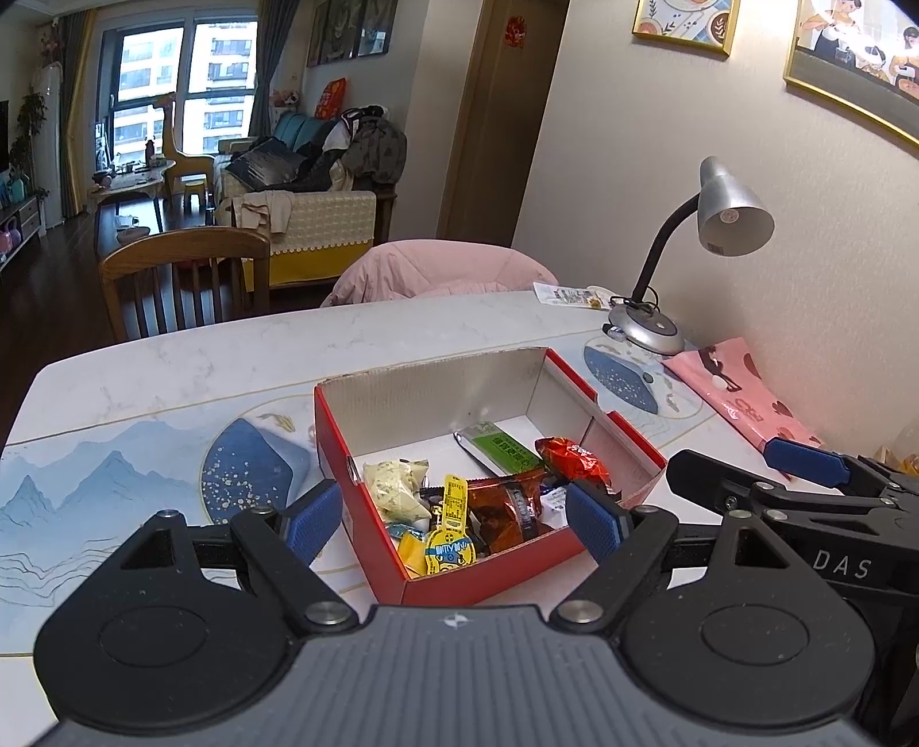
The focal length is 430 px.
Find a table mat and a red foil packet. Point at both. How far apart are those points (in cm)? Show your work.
Table mat: at (115, 477), depth ≈ 35.2 cm
Red foil packet: at (571, 457), depth ≈ 41.1 cm
Difference across the image ≈ 48.6 cm
Depth difference = 41.1 - 35.2 = 5.9 cm
Total distance = √(difference across the image² + depth difference²) = √(48.6² + 5.9²) = 49.0 cm
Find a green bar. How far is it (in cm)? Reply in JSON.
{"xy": [505, 451], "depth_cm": 46.6}
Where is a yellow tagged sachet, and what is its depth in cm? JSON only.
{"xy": [451, 546], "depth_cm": 35.5}
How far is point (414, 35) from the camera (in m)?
1.66
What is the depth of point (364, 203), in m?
1.93
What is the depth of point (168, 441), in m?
0.41
